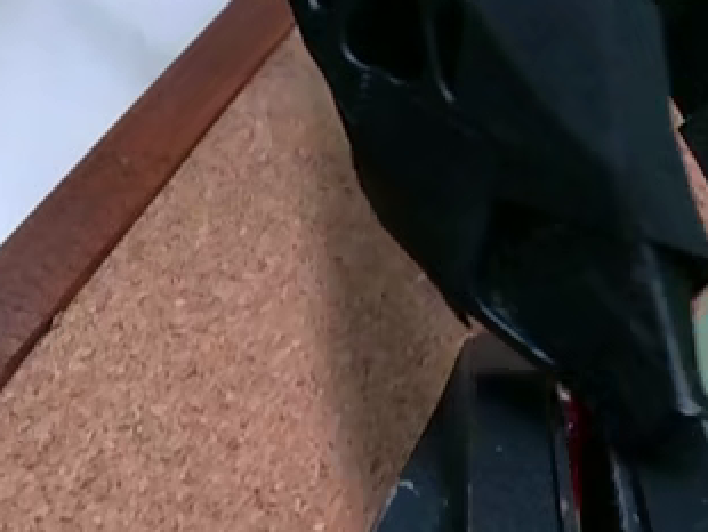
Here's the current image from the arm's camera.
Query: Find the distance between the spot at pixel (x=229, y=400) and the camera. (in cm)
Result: About 16.7cm.
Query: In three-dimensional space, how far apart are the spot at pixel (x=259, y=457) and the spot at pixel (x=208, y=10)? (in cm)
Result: 15.3cm
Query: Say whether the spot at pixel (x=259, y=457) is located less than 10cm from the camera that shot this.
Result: No.
